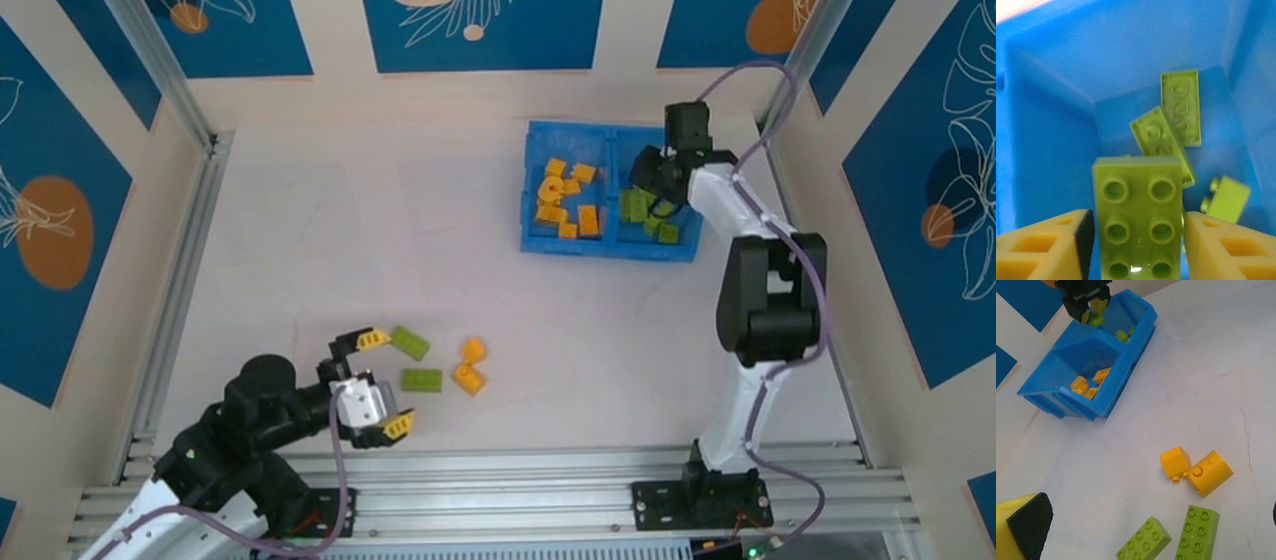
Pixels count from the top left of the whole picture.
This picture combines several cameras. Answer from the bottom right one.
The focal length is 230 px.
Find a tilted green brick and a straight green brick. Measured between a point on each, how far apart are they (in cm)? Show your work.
Tilted green brick: pixel (1143, 540), depth: about 26.9 cm
Straight green brick: pixel (1196, 533), depth: about 24.2 cm
Difference in the image plane: about 6.2 cm
Depth difference = 26.9 - 24.2 = 2.7 cm
Distance = sqrt(difference in the image plane^2 + depth difference^2) = sqrt(6.2^2 + 2.7^2) = 6.8 cm
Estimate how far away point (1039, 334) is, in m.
0.718
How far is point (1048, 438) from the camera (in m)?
0.570
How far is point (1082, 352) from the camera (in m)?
0.545
